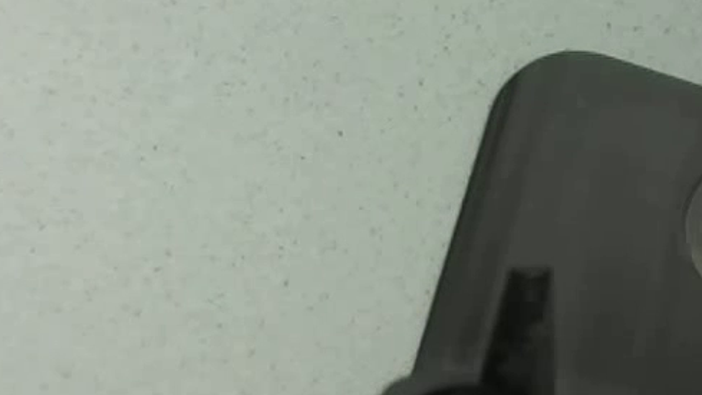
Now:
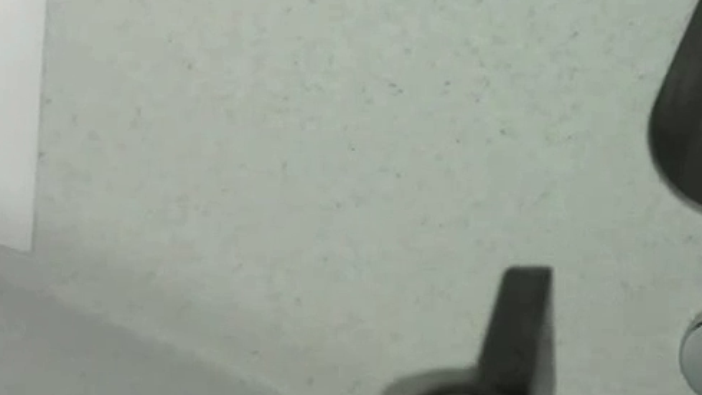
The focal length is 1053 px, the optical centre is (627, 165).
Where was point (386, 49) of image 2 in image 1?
out of view
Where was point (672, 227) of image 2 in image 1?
out of view
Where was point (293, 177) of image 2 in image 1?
out of view
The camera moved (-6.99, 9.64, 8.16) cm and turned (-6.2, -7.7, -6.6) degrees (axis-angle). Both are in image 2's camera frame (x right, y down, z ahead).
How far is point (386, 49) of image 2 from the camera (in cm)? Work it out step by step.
Match in image 1: out of view, so can't triangulate
Depth ≈ 50.3 cm
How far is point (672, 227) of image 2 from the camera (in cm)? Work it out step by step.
Match in image 1: out of view, so can't triangulate
Depth ≈ 51.5 cm
